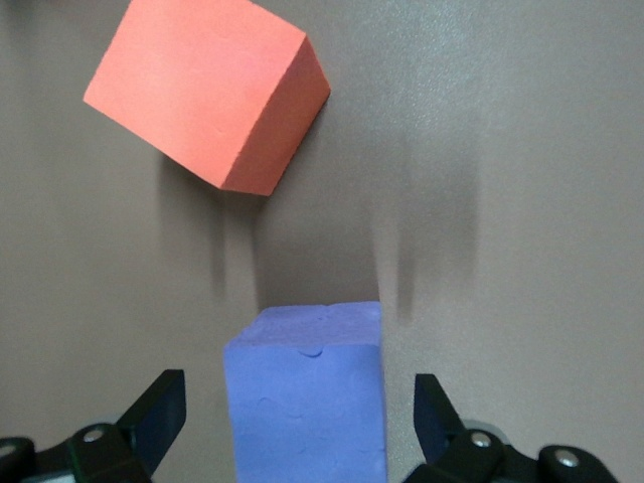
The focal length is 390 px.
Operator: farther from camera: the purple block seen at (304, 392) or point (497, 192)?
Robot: point (497, 192)
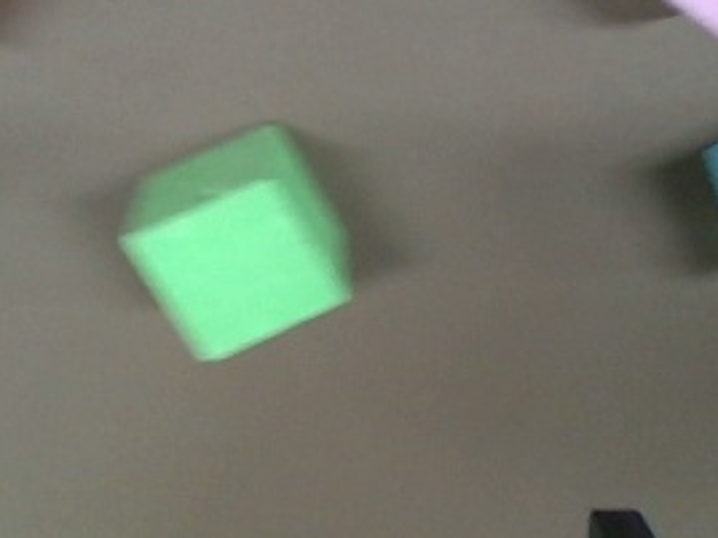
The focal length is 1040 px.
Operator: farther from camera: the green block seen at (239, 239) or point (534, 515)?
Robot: point (534, 515)
